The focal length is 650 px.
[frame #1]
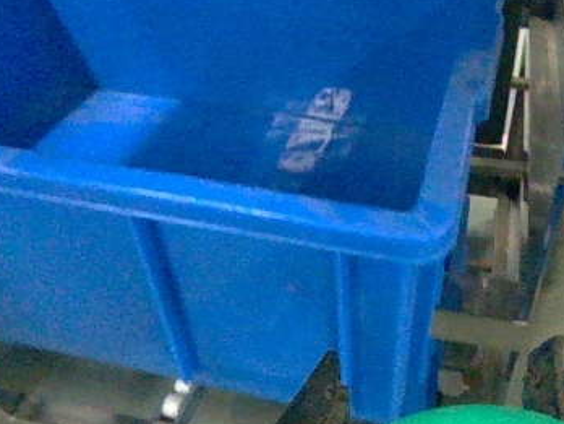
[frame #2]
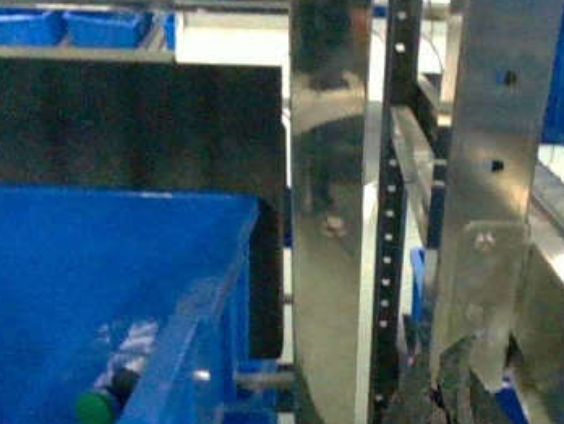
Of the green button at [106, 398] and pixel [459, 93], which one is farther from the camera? The green button at [106, 398]
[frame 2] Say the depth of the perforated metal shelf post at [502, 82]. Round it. Roughly 13 inches
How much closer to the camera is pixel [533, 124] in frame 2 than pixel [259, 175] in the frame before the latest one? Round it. 9 inches
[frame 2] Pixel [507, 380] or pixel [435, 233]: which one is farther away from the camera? Pixel [507, 380]
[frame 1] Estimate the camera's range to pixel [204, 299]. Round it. Roughly 13 inches
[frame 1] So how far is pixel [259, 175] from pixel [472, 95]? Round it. Roughly 11 inches
